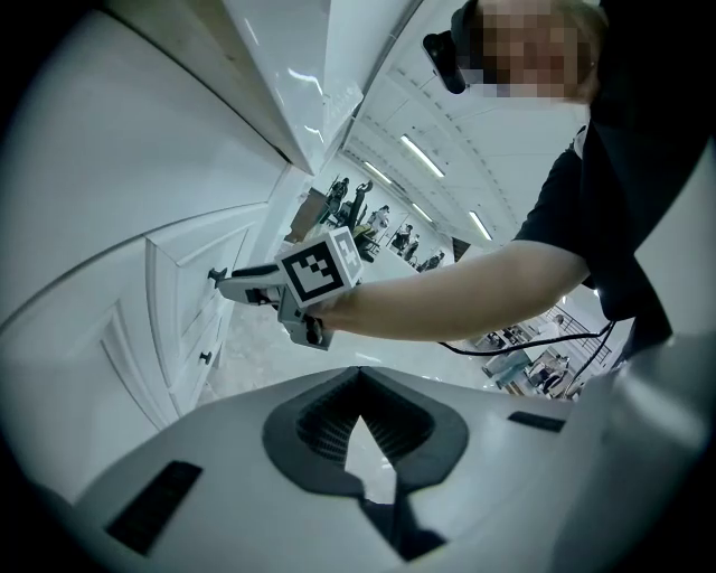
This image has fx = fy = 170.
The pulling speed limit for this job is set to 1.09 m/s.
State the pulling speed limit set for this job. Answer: 1.09 m/s
Is pixel (222, 158) farther from the camera than the knob at (214, 274), or is it the other way around? Answer: the knob at (214, 274)
Looking at this photo, what's the depth of pixel (344, 276)? Answer: about 6.9 in
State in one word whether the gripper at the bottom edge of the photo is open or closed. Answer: Closed
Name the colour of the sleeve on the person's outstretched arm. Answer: The sleeve is black.
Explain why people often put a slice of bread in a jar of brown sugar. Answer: The bread gives off moisture that keeps the brown sugar soft.
Who's closer to the camera, pixel (218, 274) or pixel (262, 261)? Answer: pixel (218, 274)
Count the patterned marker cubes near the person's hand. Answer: There is one patterned marker cube.
